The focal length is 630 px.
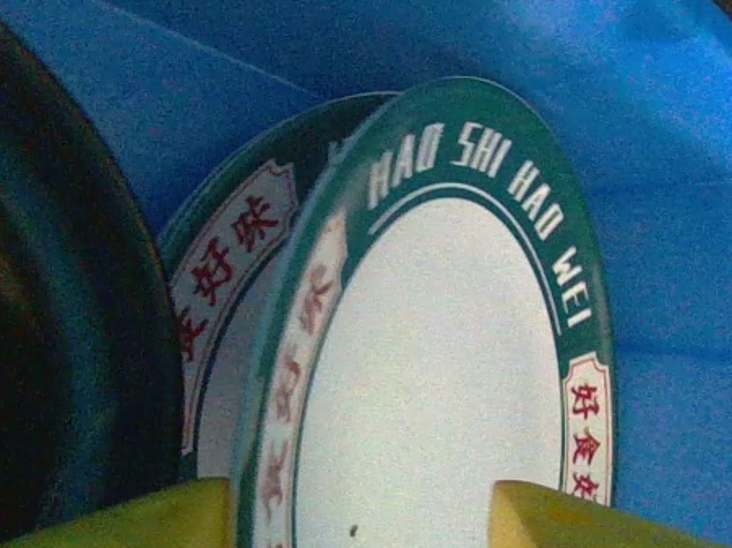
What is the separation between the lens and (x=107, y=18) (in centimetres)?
14.0

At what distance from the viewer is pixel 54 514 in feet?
0.327

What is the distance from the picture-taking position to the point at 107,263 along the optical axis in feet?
0.315

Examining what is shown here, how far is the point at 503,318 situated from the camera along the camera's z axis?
0.164 metres

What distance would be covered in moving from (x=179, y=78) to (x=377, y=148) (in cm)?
6.9

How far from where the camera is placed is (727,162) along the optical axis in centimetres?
19.4

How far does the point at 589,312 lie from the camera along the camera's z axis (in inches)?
7.48

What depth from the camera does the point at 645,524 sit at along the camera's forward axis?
0.245ft

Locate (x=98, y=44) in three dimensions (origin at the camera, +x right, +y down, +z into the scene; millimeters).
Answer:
(-60, -51, 140)

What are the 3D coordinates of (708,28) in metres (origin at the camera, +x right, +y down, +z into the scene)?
(0.072, -0.052, 0.133)

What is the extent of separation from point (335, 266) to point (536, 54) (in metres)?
0.076

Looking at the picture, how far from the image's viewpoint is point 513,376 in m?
0.170

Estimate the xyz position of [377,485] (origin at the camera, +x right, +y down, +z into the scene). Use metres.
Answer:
(0.002, 0.045, 0.134)

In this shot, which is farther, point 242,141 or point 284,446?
point 242,141

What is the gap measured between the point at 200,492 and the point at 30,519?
0.128 ft

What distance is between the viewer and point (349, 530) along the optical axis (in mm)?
127

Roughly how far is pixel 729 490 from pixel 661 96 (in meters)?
0.121

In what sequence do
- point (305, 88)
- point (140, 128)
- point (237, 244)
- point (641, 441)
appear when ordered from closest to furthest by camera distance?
point (237, 244), point (140, 128), point (305, 88), point (641, 441)

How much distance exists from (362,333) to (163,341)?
4.2cm

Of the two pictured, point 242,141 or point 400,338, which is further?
point 242,141

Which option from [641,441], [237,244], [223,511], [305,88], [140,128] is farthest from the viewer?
[641,441]

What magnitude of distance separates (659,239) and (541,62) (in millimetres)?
103

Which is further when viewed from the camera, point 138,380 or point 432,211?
point 432,211
